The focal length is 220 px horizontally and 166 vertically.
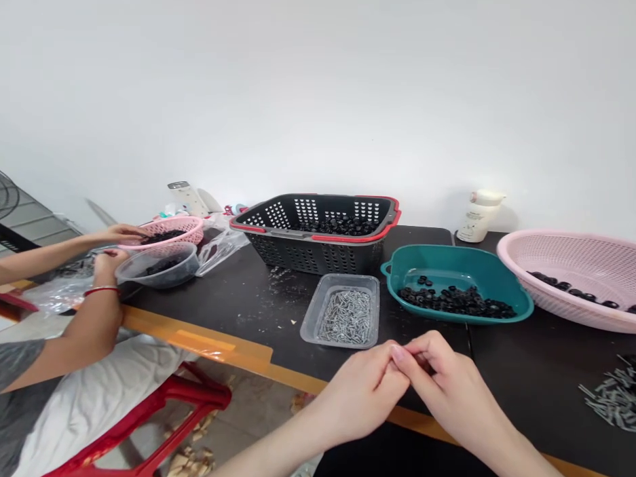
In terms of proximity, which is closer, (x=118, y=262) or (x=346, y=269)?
(x=346, y=269)

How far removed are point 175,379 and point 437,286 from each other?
1.112 meters

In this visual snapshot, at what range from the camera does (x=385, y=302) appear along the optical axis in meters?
0.422

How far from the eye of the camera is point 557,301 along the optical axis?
311 millimetres

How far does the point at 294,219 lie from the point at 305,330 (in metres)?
0.447

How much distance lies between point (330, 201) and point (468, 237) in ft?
1.317

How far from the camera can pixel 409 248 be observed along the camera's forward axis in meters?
0.463

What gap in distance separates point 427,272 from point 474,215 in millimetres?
235

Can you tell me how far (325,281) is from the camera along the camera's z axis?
0.430m

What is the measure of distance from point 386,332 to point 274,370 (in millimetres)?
198

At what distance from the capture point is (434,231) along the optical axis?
0.652 meters

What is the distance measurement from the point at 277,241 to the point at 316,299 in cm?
18.7

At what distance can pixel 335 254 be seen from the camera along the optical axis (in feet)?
1.441

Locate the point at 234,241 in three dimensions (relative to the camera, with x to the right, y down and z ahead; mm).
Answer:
(-251, 13, 685)

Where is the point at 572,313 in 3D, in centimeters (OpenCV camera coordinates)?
(39.9, 15.6, 30.6)

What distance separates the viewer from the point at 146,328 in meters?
0.473

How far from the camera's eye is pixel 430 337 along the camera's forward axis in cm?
20.1

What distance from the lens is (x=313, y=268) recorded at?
0.514 meters

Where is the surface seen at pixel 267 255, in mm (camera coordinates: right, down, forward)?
(-125, 58, 558)

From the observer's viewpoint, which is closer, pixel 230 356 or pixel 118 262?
pixel 230 356
